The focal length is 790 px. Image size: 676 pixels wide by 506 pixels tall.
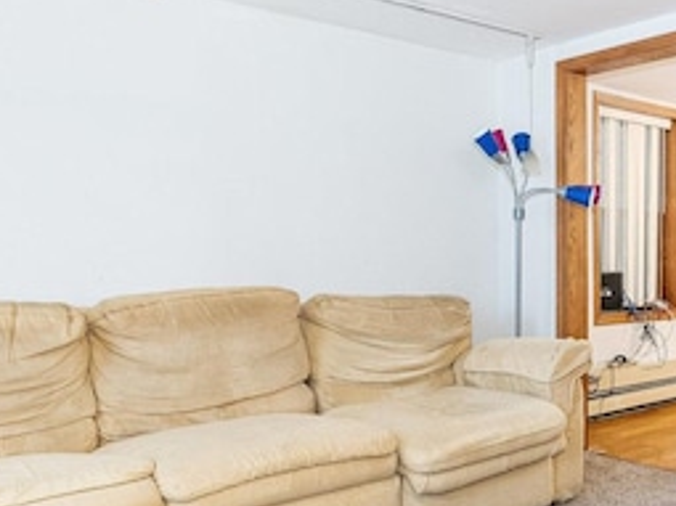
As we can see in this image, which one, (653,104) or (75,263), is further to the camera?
(653,104)

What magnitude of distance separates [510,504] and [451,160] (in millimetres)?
1969

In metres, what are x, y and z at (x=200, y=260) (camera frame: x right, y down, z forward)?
(-0.56, 0.03, 3.53)

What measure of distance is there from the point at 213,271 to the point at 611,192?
2862mm

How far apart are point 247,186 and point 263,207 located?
12 cm

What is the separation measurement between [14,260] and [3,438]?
723 mm

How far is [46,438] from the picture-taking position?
2772 millimetres

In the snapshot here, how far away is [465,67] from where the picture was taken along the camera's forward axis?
14.4 ft

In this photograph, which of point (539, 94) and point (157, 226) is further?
point (539, 94)

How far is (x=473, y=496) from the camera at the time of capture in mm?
2939

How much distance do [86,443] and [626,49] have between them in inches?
117

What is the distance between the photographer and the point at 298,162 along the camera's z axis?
378 centimetres

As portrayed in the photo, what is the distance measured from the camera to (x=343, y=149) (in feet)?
12.8

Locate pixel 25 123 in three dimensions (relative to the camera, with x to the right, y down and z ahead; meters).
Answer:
(-1.13, -0.48, 3.18)

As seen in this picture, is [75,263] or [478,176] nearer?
[75,263]

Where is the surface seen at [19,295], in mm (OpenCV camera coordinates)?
(-1142, 156, 3157)

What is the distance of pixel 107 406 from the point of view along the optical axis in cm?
294

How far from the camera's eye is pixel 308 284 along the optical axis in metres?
3.80

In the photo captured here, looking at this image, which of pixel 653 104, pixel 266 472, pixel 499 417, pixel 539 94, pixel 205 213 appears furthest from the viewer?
pixel 653 104

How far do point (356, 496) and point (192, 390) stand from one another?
0.74 meters

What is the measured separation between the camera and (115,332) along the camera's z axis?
9.99 feet

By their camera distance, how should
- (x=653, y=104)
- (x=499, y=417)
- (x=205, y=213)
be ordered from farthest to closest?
(x=653, y=104)
(x=205, y=213)
(x=499, y=417)

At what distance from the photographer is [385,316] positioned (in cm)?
362
